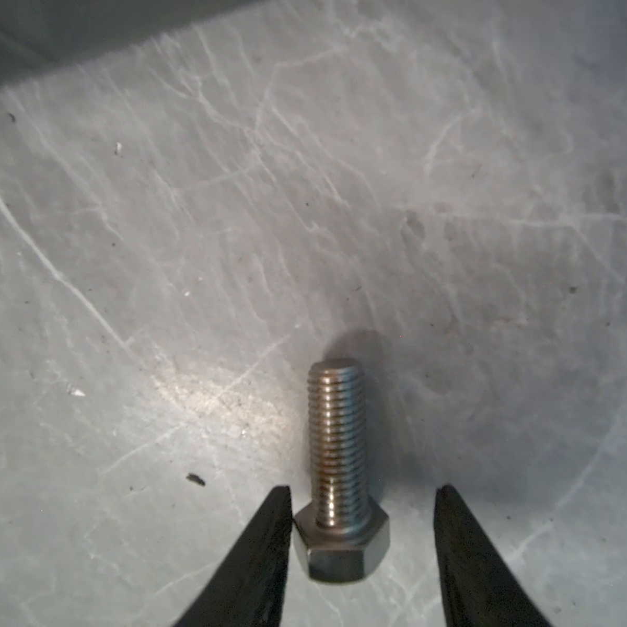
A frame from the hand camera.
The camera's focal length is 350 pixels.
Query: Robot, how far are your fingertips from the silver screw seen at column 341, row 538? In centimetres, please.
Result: 0.9 centimetres
